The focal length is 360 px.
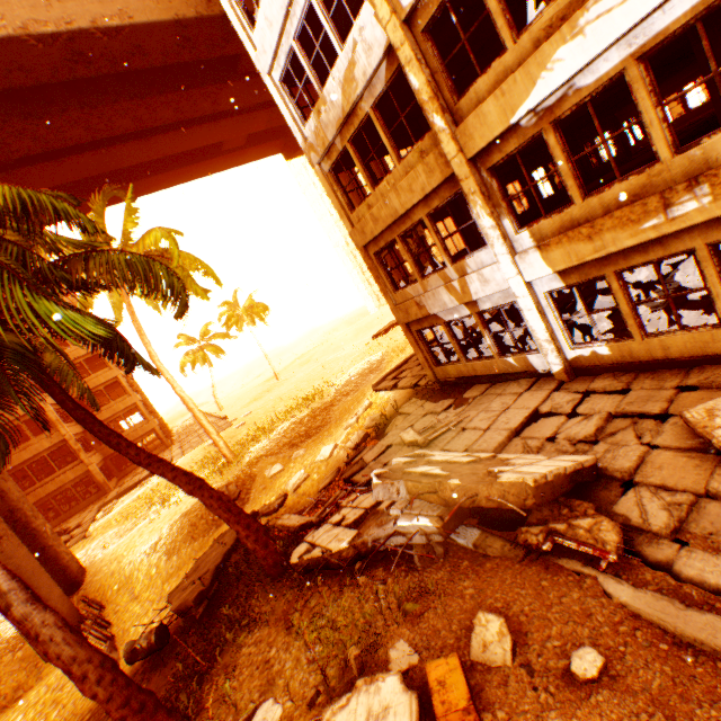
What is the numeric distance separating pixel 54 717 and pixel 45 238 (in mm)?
12976

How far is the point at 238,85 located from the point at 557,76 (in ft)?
58.8

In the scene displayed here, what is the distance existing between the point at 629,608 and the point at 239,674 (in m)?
5.30

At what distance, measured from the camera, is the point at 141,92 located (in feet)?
52.0

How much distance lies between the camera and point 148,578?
1433 centimetres

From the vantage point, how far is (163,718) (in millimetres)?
5113

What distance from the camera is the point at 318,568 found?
6.32m

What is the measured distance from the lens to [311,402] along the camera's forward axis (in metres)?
21.9

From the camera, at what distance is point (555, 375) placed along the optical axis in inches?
355

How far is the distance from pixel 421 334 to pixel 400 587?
9.09 meters

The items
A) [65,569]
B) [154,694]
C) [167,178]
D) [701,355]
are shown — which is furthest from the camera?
[167,178]

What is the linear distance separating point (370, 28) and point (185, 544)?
1792 centimetres

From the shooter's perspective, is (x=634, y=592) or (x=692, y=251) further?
(x=692, y=251)

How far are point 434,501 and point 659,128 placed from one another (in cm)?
656

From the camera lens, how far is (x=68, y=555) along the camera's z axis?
15.9m

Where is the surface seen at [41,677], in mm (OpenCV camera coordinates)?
(-11095, 11017, 12523)

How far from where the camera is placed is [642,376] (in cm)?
739

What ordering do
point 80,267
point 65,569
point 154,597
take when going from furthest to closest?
1. point 65,569
2. point 154,597
3. point 80,267

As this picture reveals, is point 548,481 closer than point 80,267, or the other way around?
point 548,481

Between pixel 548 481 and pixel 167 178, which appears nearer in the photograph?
pixel 548 481

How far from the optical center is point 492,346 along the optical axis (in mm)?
10398

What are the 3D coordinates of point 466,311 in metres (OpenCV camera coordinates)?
(3.08, -1.42, 10.41)

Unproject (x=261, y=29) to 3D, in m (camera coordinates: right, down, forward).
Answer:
(-2.87, -9.63, 10.50)
